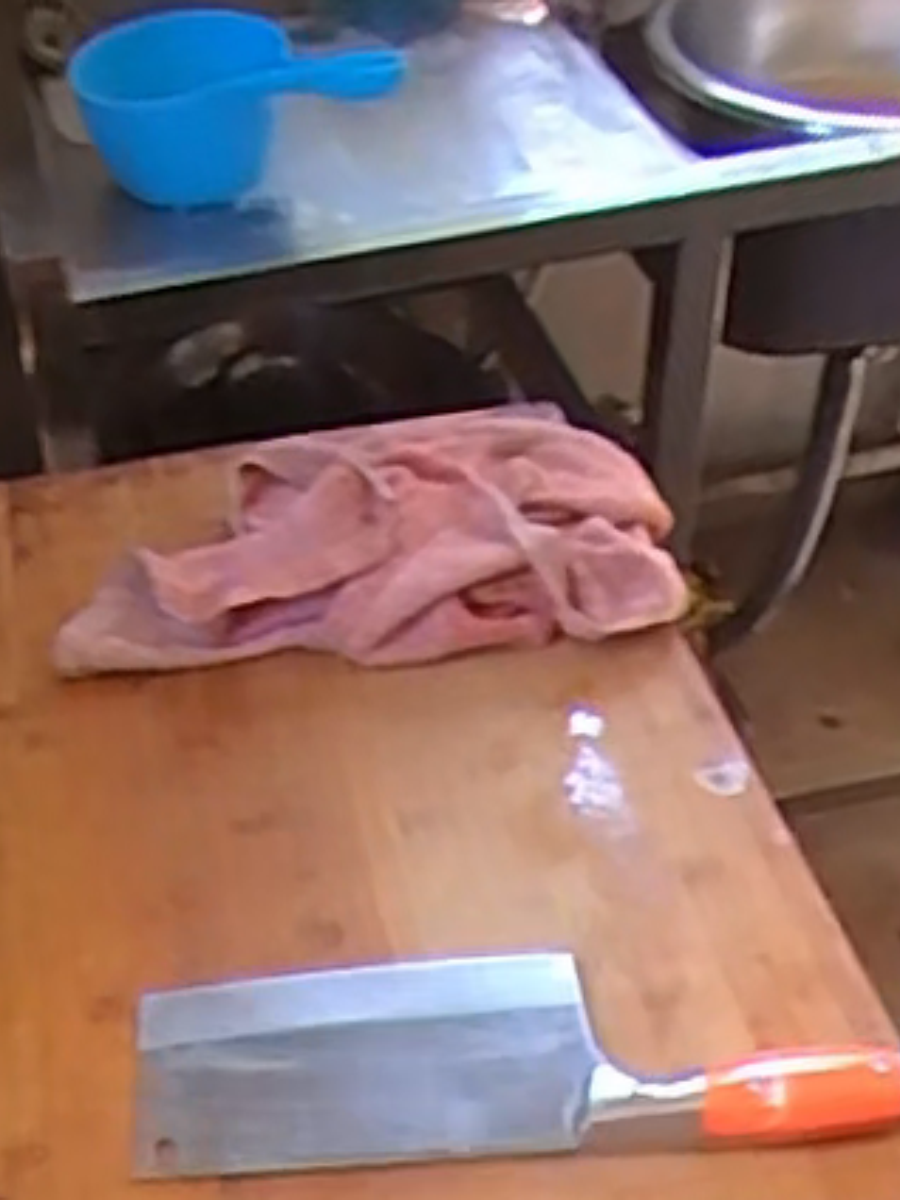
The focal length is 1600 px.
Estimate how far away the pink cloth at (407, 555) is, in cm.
85.2
